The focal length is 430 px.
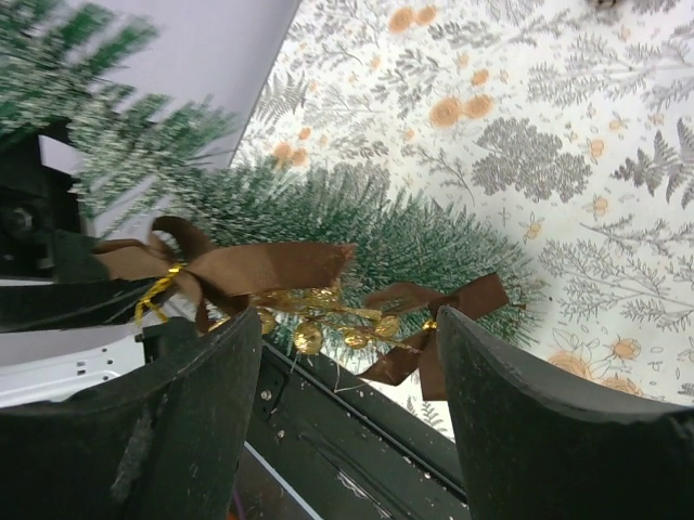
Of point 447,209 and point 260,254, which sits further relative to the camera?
point 447,209

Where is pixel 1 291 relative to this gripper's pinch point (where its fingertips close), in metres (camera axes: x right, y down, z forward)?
(-0.165, -0.006, 0.051)

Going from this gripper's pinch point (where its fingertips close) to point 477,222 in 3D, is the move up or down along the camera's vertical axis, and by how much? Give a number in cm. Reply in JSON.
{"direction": "up", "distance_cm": 6.5}

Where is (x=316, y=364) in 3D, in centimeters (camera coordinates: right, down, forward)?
(-4.5, 12.9, 54.9)

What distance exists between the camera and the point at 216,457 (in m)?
0.101

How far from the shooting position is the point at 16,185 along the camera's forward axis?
0.757 ft

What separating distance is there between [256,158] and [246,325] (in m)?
0.623

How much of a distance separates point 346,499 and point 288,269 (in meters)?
0.405

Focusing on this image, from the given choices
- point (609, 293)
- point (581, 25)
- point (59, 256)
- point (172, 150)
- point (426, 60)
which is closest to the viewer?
point (172, 150)

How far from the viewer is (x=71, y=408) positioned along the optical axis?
0.210 feet

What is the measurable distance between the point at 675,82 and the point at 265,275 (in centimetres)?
42.7

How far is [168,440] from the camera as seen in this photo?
7.6 cm

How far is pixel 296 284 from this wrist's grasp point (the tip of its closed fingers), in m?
0.030

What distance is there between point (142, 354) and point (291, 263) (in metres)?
0.413

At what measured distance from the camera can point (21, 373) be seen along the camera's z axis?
1.499 ft

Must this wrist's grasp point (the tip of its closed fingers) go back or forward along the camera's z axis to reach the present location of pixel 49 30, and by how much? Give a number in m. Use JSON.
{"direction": "forward", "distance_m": 0.022}

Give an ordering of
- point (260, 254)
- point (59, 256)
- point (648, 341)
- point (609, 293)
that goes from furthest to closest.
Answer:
point (609, 293), point (648, 341), point (59, 256), point (260, 254)

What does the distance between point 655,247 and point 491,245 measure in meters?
0.143

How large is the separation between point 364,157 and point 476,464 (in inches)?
20.15

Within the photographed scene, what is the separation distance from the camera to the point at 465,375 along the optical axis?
11.1 centimetres

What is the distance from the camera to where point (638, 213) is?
0.376 meters

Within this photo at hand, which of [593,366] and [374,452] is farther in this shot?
[374,452]

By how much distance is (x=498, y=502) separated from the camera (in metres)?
0.088

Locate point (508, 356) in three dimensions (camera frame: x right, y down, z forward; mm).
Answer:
(35, 21, 96)

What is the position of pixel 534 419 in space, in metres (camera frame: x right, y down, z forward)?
(0.030, 0.026, 0.070)

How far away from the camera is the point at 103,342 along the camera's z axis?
515 millimetres

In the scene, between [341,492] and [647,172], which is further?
[341,492]
